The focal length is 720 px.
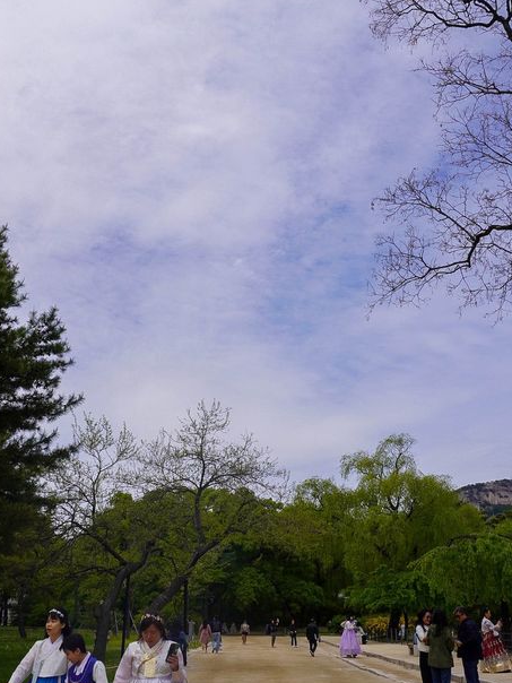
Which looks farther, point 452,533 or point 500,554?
point 452,533

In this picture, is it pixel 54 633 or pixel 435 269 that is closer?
pixel 54 633

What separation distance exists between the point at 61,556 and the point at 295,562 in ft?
143

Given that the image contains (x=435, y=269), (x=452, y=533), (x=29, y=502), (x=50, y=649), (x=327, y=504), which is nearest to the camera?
(x=50, y=649)

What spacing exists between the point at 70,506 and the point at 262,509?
23.0ft

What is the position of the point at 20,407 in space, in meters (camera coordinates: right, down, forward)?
(-6.90, 1.96, 20.83)

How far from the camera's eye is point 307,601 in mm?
61718

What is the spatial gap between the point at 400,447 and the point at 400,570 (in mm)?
9607

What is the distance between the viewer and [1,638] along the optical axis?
43.8 metres

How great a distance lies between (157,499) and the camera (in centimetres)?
2564

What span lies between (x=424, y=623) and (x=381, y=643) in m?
32.6

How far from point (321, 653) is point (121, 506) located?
55.0 feet

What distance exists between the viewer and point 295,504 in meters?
55.2

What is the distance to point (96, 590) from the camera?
3820 cm

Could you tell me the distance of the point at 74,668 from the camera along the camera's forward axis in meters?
6.31

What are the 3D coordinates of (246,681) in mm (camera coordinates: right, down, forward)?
(-250, 9428, 19370)

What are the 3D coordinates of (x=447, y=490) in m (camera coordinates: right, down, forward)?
(13.39, 10.47, 50.03)

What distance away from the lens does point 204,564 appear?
29066mm

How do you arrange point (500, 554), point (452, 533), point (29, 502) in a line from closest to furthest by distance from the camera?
point (29, 502), point (500, 554), point (452, 533)

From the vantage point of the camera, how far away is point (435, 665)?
38.9 ft

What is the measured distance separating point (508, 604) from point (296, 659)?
490 inches

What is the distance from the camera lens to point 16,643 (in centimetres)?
3727

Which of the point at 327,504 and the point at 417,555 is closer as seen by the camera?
the point at 417,555
